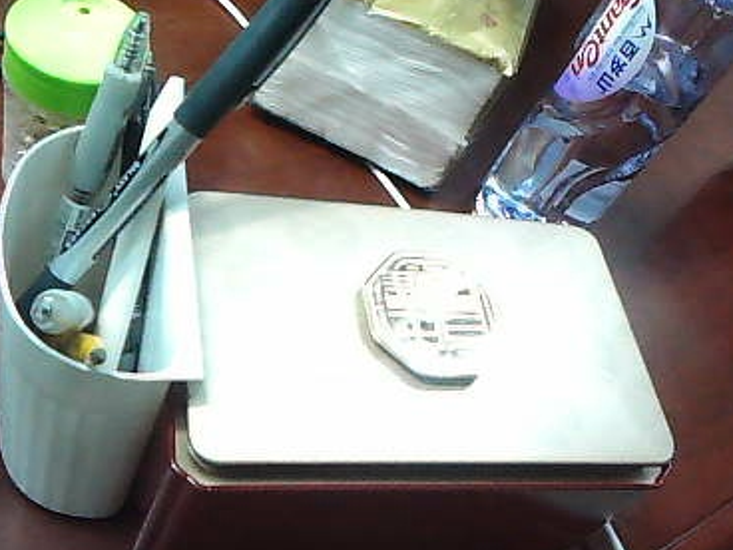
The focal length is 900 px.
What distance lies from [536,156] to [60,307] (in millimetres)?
241

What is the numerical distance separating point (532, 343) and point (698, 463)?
6.25 inches

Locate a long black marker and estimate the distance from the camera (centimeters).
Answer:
(212, 92), 24.0 centimeters

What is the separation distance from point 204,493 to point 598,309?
147 millimetres

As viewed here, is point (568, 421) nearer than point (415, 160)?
Yes

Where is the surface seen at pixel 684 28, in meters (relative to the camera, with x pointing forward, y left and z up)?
(0.338, -0.117, 0.091)

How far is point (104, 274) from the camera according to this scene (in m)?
0.261

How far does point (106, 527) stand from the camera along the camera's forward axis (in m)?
0.300

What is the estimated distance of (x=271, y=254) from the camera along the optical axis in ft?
0.901

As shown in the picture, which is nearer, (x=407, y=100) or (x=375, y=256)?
(x=375, y=256)

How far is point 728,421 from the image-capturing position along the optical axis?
0.424 m

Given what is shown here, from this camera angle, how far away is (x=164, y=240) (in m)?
0.256

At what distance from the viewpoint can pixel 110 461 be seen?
0.262 m

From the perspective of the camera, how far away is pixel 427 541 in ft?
0.975

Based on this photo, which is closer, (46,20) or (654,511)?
(46,20)

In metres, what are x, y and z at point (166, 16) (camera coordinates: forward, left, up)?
(0.458, 0.103, 0.132)

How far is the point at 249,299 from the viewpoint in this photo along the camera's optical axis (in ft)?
0.859

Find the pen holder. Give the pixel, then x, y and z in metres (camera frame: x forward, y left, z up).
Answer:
(82, 383), at (0.227, 0.072, -0.027)

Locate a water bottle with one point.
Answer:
(632,58)

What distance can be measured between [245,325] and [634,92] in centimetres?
19.5
